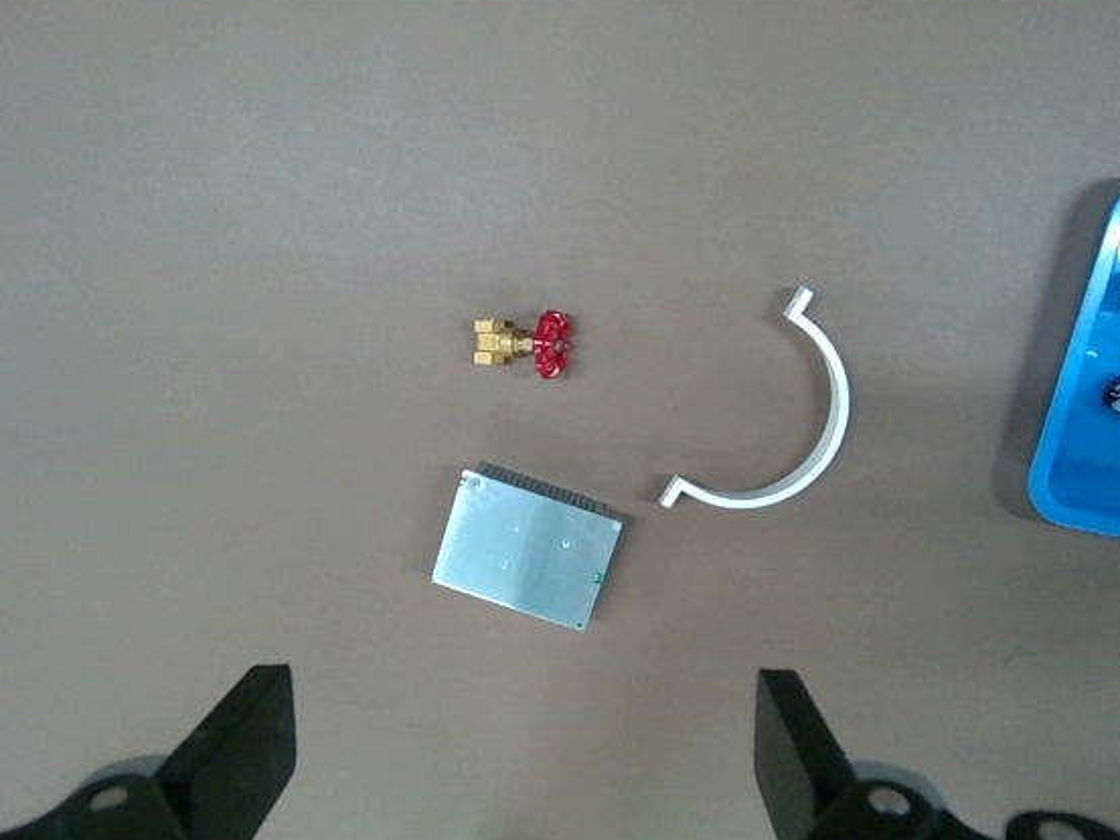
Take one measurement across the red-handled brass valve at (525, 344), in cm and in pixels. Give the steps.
Actual size ≈ 7.2 cm
Opposite edges: (476, 344), (570, 344)
Apparent size = 570 - 476 = 94 px
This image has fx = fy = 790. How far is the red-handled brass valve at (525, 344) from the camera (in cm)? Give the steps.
Distance = focal length × actual size / apparent size = 790 × 7.2 / 94 = 60.5 cm
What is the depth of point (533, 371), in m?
0.63
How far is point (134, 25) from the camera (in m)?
0.60
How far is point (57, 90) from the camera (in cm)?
61.5
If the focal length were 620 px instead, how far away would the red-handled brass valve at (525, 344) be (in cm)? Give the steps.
Distance = focal length × actual size / apparent size = 620 × 7.2 / 94 = 47.5 cm
